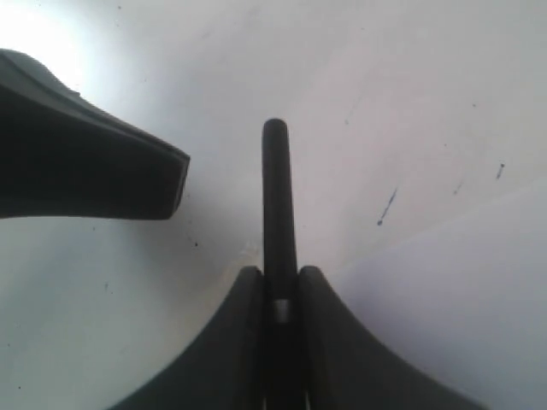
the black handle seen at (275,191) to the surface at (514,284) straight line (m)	0.076
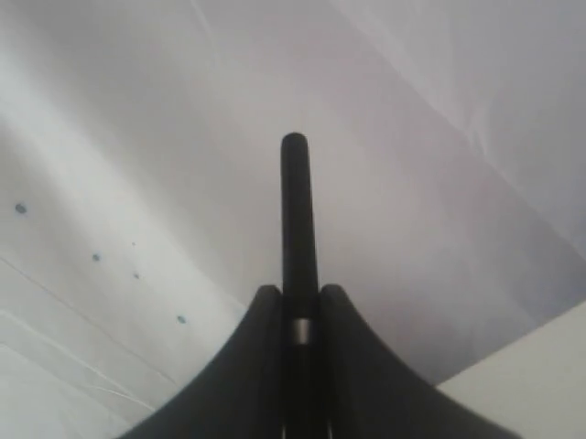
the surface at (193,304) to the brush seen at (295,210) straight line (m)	0.354
